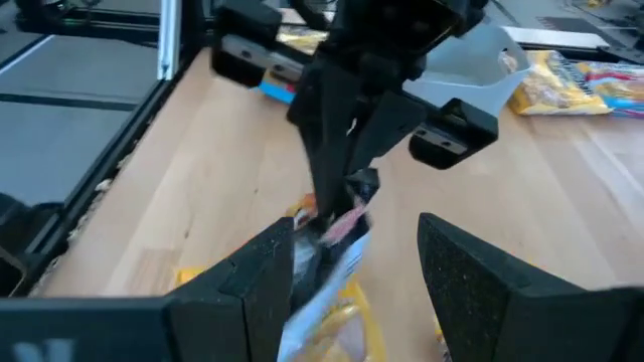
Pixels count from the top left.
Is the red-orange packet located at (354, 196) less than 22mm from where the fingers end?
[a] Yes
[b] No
[b]
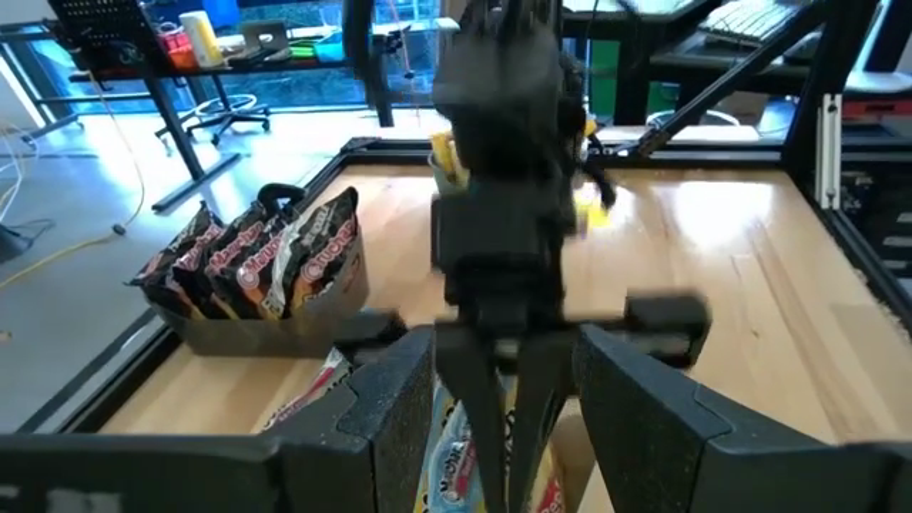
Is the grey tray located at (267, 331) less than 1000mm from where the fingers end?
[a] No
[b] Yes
[b]
